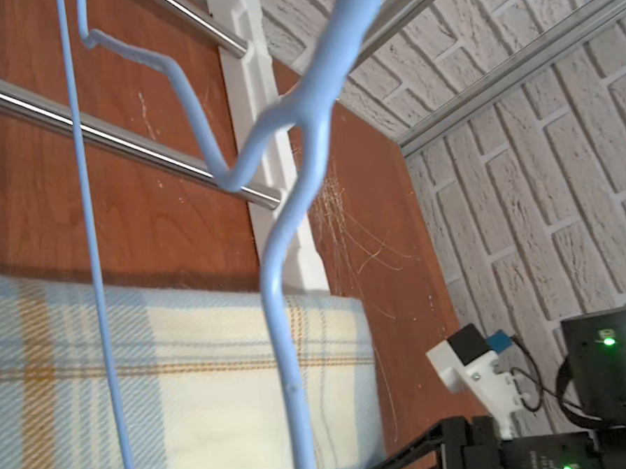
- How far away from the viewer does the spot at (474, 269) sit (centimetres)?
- 74.3 cm
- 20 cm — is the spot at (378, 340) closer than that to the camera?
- no
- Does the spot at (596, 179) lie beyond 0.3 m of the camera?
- yes
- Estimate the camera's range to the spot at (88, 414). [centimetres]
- 21.2 cm
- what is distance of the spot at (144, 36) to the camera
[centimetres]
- 40.7 cm
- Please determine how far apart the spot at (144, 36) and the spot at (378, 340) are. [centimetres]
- 33.7 cm
